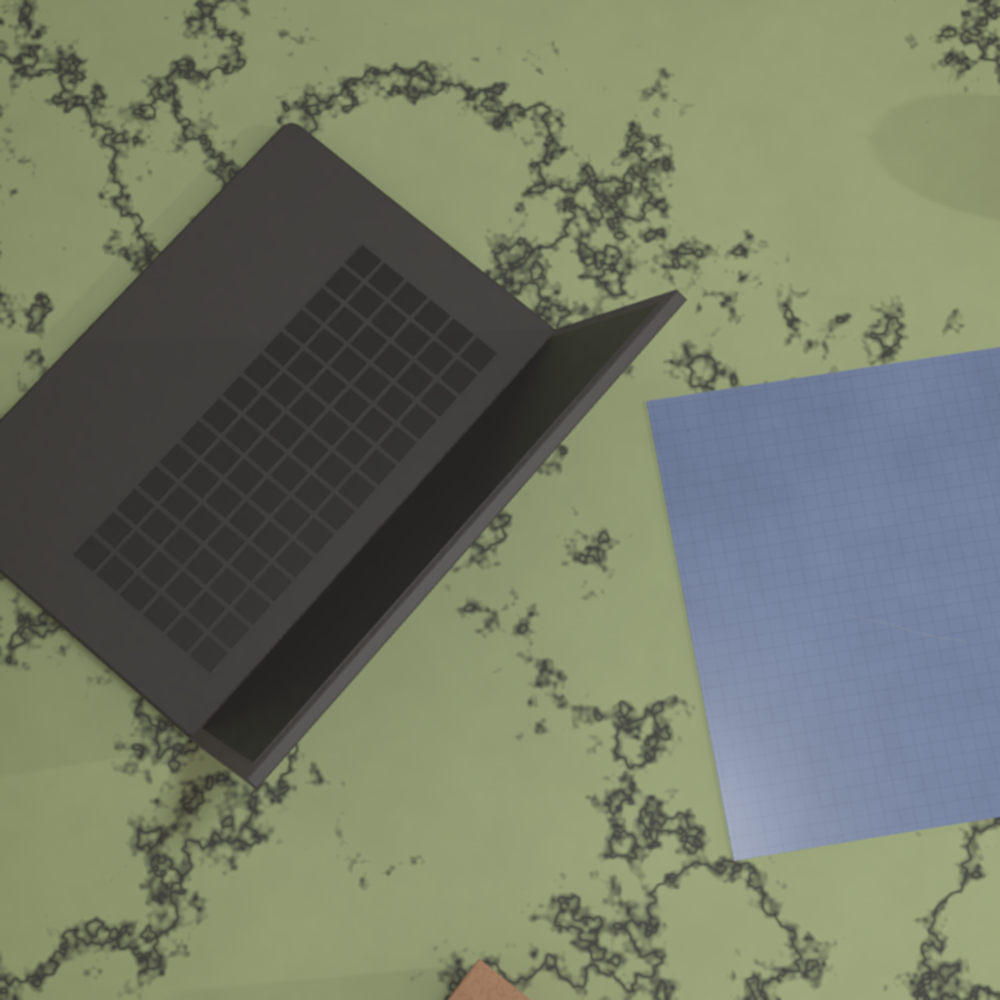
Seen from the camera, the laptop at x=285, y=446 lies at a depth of 4 feet.
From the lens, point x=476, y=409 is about 4 feet away.
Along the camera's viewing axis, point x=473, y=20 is 4 feet out.
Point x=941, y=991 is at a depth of 4 feet.
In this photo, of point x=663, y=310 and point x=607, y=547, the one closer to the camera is point x=663, y=310.
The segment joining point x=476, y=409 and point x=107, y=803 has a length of 1 foot.
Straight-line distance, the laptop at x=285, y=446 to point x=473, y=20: 1 foot.
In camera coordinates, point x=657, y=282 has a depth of 4 feet.
